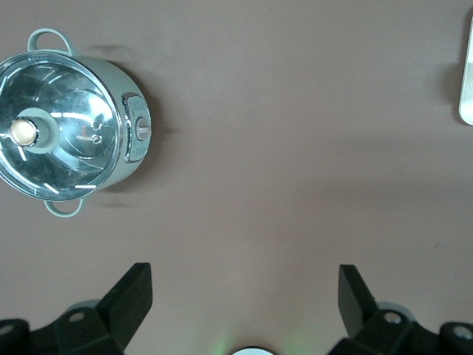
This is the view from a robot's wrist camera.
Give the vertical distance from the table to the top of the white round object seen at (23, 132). approximately 19 centimetres
